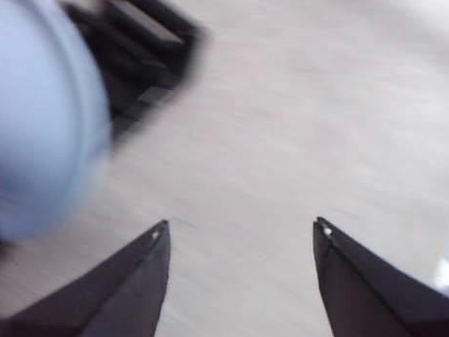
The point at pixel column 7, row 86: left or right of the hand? left
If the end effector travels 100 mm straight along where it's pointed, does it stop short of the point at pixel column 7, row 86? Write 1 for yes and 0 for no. 1
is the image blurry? Yes, quite blurry.
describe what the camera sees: A blurry view of a pale, plain surface with two dark gripper fingers at the bottom, a rounded light blue object at the upper left with something black behind it, and a bright patch at the right edge.
